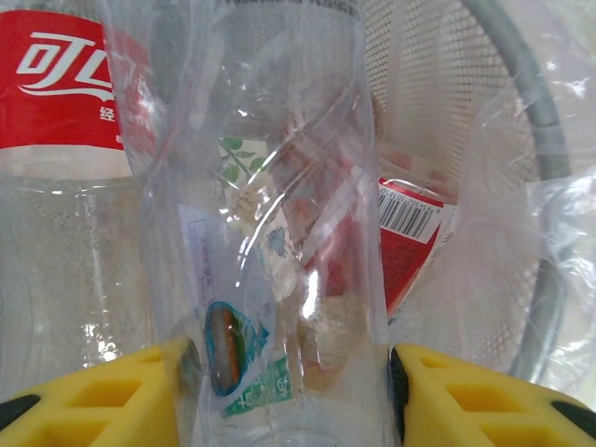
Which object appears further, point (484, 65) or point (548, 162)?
point (484, 65)

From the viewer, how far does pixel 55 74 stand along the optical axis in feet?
0.403

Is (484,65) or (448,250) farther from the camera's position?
(448,250)

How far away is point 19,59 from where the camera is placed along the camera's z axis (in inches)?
4.70

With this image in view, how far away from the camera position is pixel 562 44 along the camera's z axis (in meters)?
0.106

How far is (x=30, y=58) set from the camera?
0.120 meters

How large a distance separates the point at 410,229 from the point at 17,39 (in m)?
0.161

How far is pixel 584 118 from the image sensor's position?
101 mm

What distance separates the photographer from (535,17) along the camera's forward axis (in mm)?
109

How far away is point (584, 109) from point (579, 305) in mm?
55

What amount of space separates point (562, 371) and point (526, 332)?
11mm

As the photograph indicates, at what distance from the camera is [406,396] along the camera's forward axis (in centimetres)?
7.7

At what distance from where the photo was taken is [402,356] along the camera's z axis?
0.270ft

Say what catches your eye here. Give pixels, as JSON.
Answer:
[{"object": "clear crumpled plastic bottle", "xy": [279, 233]}]

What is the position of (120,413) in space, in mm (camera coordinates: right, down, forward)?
(-28, 30, 59)

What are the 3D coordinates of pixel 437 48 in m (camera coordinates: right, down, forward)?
(0.055, -0.067, 0.137)

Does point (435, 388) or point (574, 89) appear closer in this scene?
point (435, 388)
